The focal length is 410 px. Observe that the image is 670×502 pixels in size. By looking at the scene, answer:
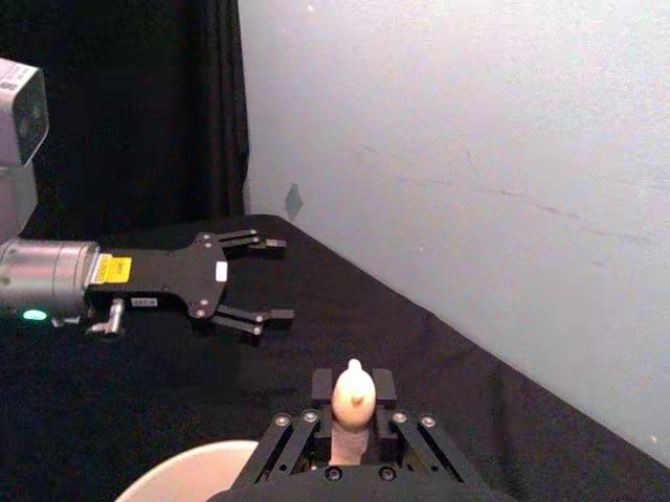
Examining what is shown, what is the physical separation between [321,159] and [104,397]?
18.22 inches

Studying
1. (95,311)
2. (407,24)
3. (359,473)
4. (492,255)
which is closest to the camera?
(359,473)

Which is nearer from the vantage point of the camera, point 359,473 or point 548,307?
point 359,473

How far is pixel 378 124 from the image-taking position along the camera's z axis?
1.814 ft

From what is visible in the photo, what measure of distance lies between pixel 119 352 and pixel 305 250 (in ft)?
1.111

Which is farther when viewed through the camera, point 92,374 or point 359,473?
point 92,374

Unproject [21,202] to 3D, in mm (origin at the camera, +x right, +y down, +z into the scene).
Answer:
(-186, -29, 243)

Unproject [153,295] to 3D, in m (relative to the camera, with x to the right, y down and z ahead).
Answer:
(-0.131, 0.032, 0.300)

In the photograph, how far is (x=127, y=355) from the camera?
0.424 meters

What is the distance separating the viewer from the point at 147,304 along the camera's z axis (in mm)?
307

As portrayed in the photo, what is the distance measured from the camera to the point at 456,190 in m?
0.466

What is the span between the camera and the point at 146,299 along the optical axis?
0.991 ft

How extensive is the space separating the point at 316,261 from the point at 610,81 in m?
0.443

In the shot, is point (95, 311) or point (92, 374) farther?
point (92, 374)

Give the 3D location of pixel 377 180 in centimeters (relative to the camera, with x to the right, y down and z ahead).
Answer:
(6.2, -10.0, 57.7)

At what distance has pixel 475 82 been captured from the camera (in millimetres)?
420

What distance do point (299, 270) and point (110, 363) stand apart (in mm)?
291

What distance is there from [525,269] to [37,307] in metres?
0.420

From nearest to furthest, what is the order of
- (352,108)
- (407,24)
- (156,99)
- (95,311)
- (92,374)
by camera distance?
1. (95,311)
2. (92,374)
3. (407,24)
4. (352,108)
5. (156,99)

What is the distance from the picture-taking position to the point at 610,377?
364mm

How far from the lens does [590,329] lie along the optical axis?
371 mm

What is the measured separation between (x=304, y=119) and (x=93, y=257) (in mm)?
478

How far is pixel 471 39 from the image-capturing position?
1.357 ft
